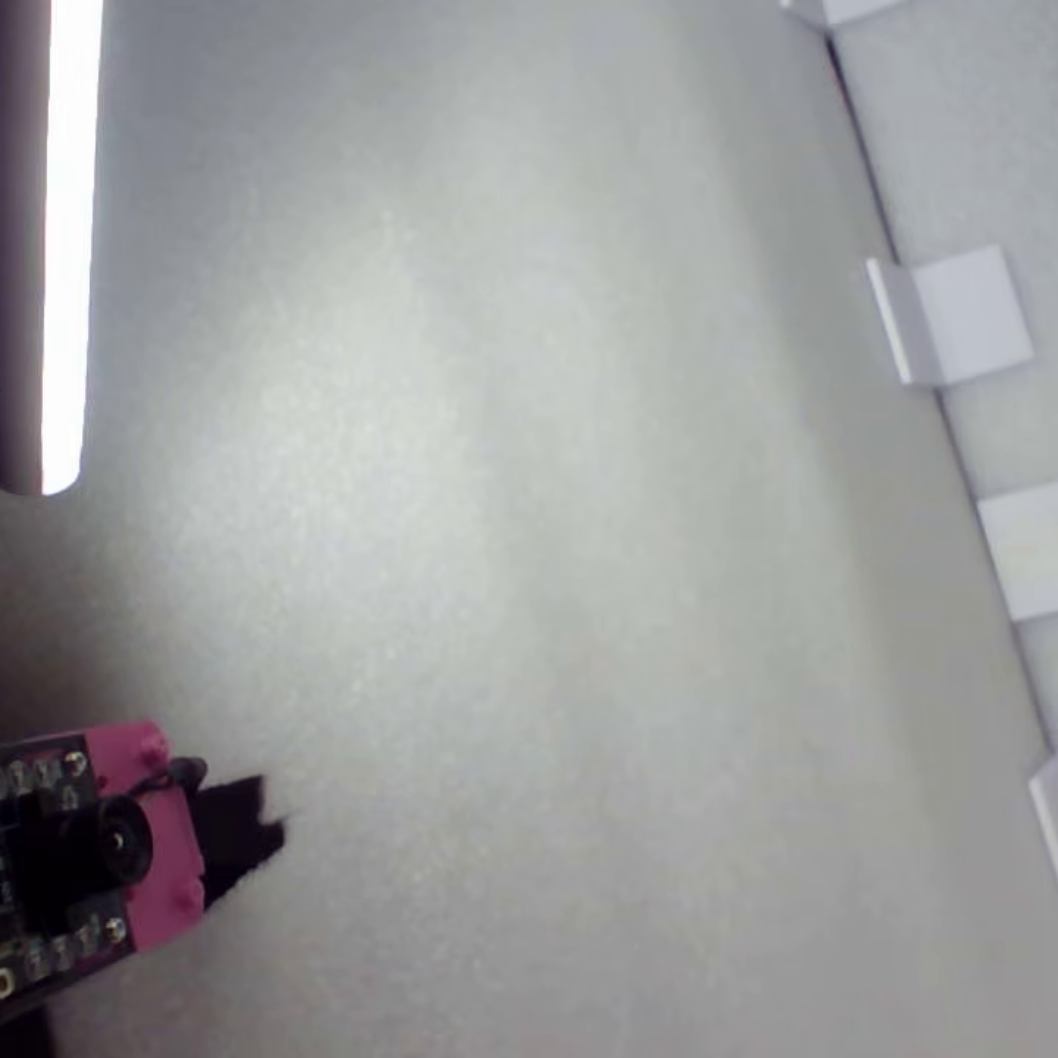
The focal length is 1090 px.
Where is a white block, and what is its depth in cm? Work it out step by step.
Pixel: (1033, 519)
Edge pixels: (1028, 489), (1057, 609)
Apparent size = sqrt((1057 - 1028)^2 + (609 - 489)^2) = 123 px
Real size: about 7.5 cm
Distance = focal length * real size / apparent size = 1090 * 7.5 / 123 = 66.5 cm
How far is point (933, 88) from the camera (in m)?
0.691
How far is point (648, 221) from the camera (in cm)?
53.5
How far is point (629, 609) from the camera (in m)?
0.480
